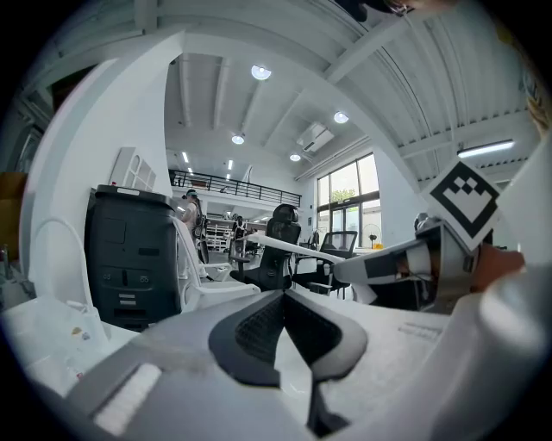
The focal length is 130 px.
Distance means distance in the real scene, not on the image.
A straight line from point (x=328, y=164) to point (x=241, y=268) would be 5.44 m long.
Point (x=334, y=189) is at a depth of 5.21 m.
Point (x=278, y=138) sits 4.91 m from the camera.
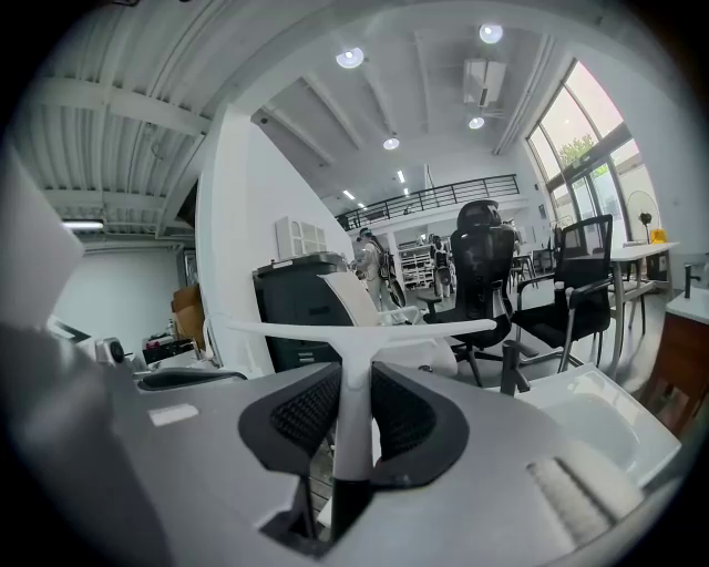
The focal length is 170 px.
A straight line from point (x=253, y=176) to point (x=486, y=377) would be 3.24 m long.
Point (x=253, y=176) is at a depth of 1.88 m.
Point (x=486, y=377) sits 0.80 m from the camera.
